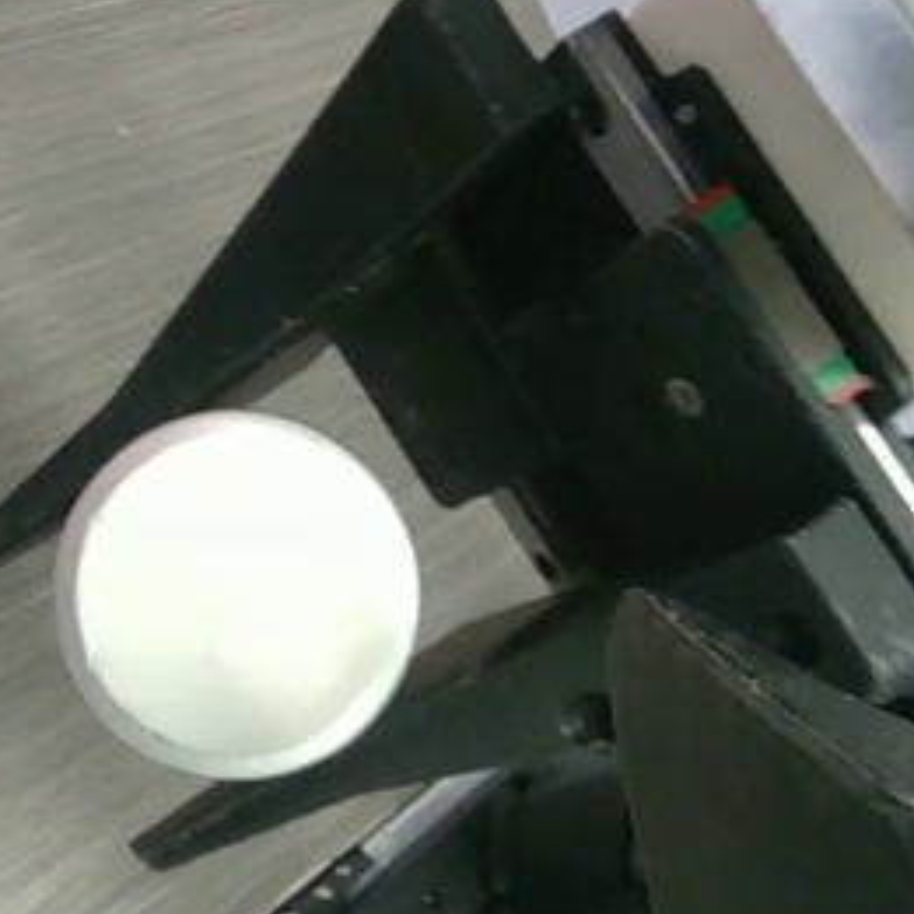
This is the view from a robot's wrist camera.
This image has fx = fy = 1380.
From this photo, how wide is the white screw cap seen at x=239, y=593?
Probably around 44 millimeters.
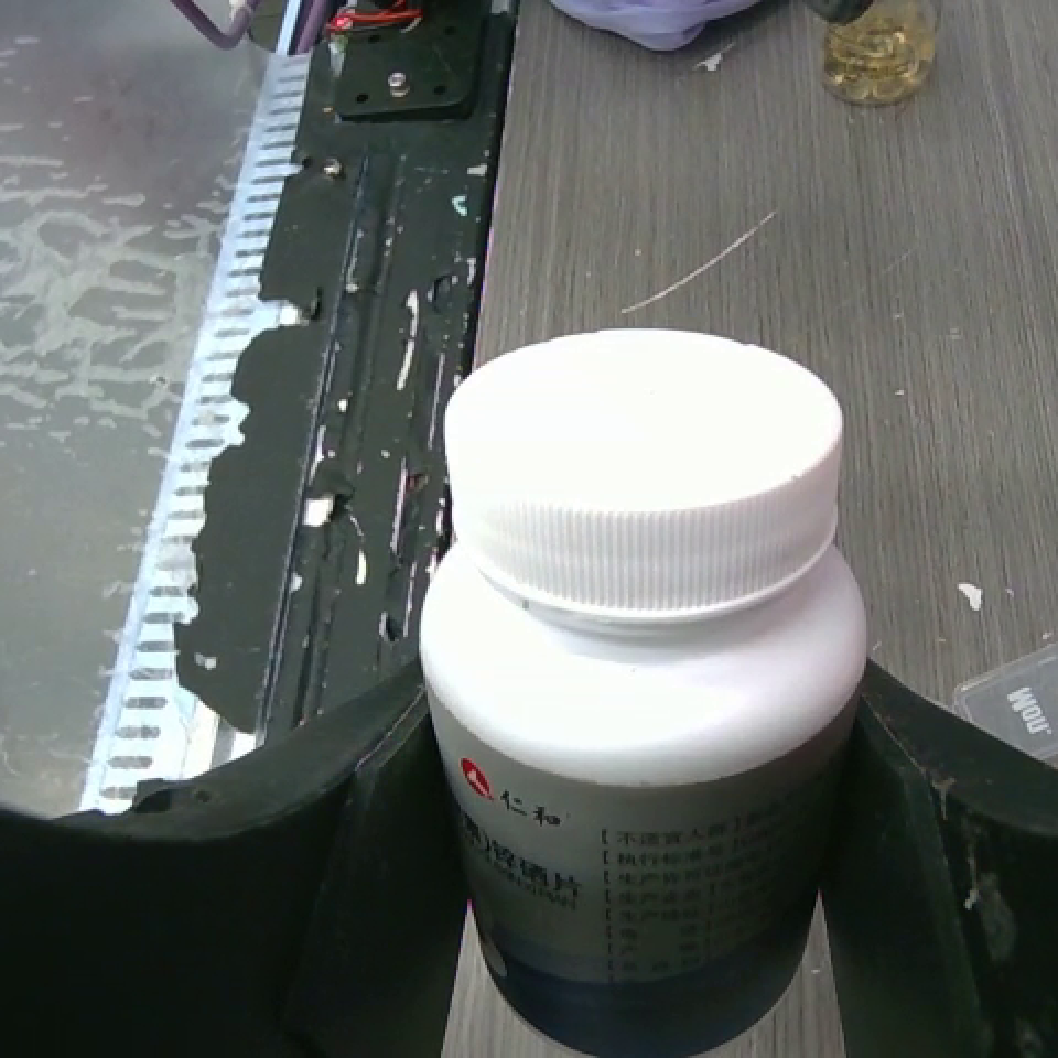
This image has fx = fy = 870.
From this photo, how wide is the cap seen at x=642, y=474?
Probably around 38 millimeters.
